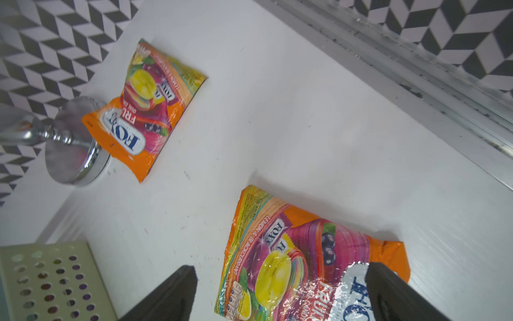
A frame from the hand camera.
Compute the lateral displacement of the pale green basket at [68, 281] from the center of the fingertips.
A. 26.2 cm right
B. 26.2 cm left
B
In the image, to point at the pale green basket, up or down for the end effector?
A. up
B. down
B
Ignoring left-right and up-down, how far ahead of the fingers along the approach axis is the pale green basket?
A. 15.5 cm
B. 8.0 cm
C. 4.1 cm
D. 2.1 cm
B
